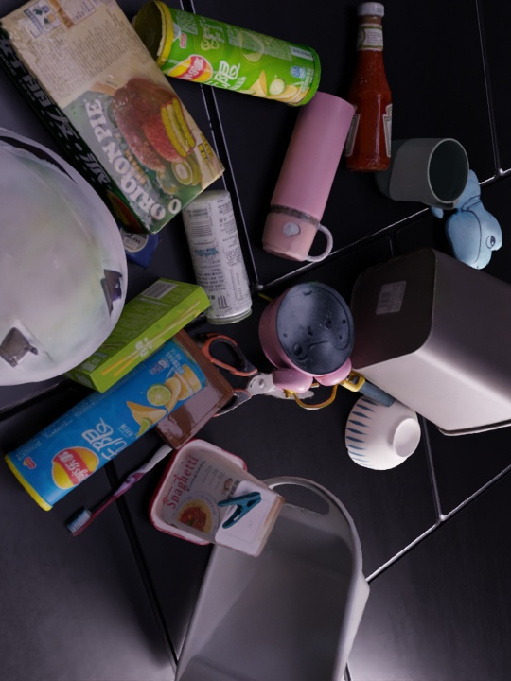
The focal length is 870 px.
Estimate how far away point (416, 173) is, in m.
1.121
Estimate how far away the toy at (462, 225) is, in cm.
128.5
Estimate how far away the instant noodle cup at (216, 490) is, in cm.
101.4
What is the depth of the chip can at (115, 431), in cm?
90.4
